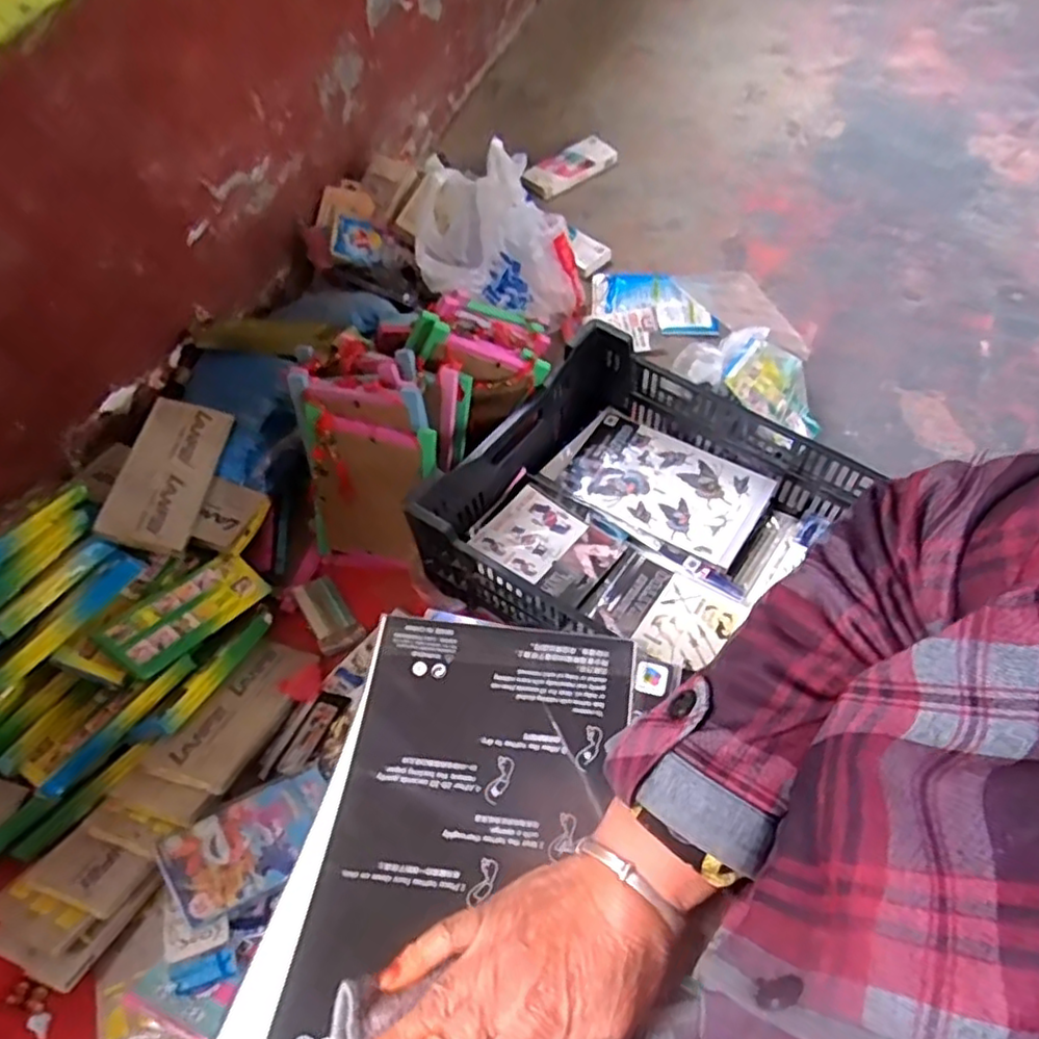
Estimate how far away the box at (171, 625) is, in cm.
79.4
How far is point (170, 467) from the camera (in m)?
0.82
